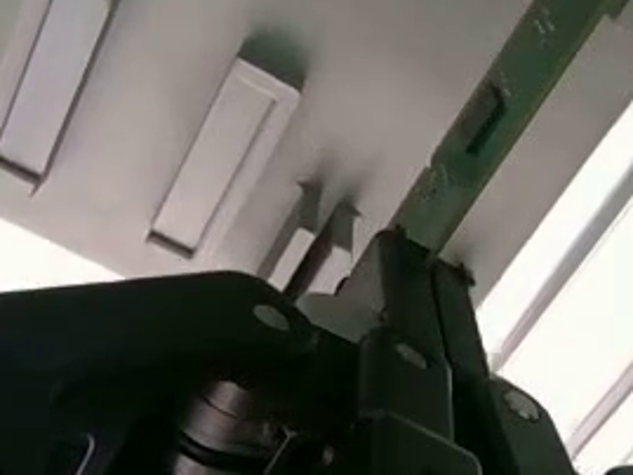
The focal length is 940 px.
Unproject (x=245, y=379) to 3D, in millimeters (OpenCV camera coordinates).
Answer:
(-8, 17, 109)

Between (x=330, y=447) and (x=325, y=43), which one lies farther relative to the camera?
(x=325, y=43)

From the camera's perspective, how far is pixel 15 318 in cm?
9.4

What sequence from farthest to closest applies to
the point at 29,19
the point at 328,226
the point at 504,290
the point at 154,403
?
the point at 504,290
the point at 328,226
the point at 29,19
the point at 154,403

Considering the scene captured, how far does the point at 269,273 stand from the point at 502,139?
0.309ft

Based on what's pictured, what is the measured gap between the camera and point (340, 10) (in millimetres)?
228

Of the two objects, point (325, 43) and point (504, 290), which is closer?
point (325, 43)

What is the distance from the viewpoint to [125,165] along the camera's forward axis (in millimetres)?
247

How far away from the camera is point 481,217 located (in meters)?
0.251

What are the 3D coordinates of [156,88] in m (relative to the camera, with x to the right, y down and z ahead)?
(-0.039, -0.036, 0.238)

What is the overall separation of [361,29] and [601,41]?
0.190 ft

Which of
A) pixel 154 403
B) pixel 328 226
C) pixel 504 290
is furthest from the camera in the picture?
pixel 504 290

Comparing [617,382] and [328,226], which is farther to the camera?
[617,382]

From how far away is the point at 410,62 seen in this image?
0.232 metres

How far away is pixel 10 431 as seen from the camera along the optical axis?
0.261 feet

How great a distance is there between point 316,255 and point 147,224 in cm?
5.0

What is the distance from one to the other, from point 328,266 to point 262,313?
11.8cm

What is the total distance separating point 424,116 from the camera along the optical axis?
0.781ft

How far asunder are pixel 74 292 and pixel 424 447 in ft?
0.137

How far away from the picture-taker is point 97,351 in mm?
95

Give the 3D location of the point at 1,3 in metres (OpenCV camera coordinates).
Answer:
(-0.075, -0.055, 0.231)

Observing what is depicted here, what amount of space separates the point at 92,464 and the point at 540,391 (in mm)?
205

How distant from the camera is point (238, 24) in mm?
230
